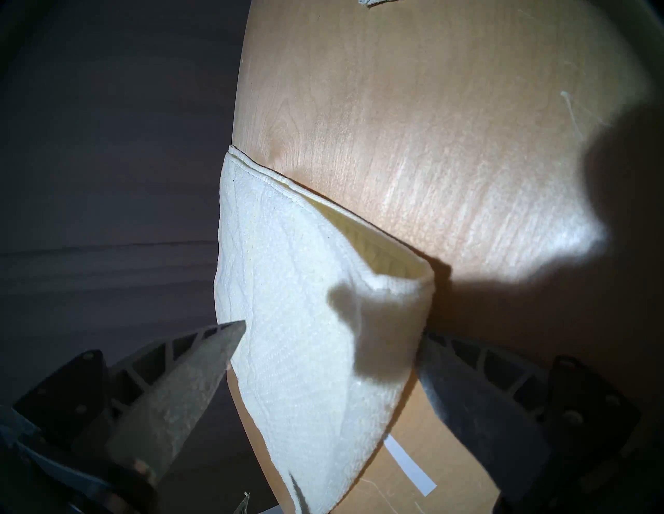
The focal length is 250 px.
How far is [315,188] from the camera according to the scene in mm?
167

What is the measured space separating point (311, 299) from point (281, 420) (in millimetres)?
154

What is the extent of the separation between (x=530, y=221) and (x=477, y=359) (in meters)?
0.045

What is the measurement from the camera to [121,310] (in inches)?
32.35

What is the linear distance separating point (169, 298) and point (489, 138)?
107.6cm

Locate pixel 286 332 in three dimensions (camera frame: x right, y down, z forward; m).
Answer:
(-0.032, 0.059, 0.192)

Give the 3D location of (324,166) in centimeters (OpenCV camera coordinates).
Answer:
(-0.3, -5.6, 15.6)

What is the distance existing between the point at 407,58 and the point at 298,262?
0.124 m

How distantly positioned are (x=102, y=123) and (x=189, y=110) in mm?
255

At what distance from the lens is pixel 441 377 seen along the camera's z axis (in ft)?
0.259

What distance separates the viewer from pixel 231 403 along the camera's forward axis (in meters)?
1.345

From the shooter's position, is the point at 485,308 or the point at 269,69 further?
the point at 269,69

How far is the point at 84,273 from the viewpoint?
0.703 metres

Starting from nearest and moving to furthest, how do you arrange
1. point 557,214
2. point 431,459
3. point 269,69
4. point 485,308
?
point 557,214, point 485,308, point 431,459, point 269,69

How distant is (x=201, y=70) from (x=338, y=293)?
0.861 metres

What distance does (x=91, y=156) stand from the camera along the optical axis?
59.0cm

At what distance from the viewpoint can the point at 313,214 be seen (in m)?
0.146

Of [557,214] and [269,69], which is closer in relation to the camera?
[557,214]

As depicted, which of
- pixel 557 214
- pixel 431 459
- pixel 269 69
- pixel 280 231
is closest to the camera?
pixel 557 214

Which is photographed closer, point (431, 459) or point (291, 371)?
point (431, 459)

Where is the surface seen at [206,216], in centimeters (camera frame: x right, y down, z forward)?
(-42.8, -13.8, 86.5)

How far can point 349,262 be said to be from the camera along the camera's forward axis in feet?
0.353

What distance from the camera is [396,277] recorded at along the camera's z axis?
8.6cm
